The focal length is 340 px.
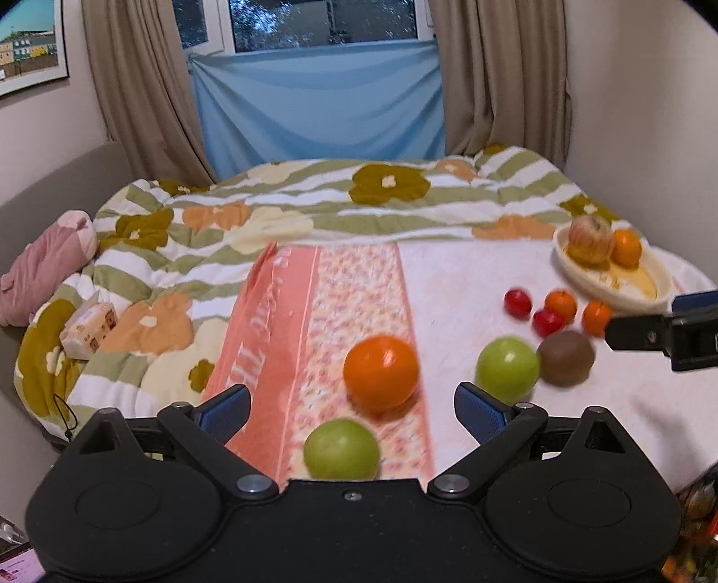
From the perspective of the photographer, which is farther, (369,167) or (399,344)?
(369,167)

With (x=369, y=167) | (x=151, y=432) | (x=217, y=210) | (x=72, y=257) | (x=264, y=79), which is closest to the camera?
(x=151, y=432)

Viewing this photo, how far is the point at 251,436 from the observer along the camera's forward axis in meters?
0.230

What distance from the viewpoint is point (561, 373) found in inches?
9.89

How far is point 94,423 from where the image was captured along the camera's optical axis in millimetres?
74

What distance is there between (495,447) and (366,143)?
5.297 feet

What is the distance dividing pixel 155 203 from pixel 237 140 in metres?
0.571

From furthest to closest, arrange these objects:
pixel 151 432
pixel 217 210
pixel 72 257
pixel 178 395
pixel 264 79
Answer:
pixel 264 79, pixel 217 210, pixel 72 257, pixel 178 395, pixel 151 432

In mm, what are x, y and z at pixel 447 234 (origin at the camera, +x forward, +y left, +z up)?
(813, -237, 195)

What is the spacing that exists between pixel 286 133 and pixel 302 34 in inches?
20.08

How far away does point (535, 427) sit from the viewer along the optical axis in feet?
0.268

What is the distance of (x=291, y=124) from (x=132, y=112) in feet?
2.545

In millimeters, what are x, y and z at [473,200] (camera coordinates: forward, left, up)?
(901, -351, 324)

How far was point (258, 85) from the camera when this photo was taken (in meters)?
1.242

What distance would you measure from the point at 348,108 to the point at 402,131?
278 millimetres

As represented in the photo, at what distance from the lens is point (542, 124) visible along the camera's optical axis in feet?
4.042

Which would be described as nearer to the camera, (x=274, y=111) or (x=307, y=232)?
(x=307, y=232)

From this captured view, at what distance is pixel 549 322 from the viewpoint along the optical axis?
0.975ft

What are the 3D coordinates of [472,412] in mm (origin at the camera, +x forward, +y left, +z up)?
(122, -47, -40)

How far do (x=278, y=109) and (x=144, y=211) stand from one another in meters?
0.775

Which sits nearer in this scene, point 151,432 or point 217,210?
point 151,432

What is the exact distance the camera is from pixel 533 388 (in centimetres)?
26.5

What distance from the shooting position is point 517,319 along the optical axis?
0.331 metres
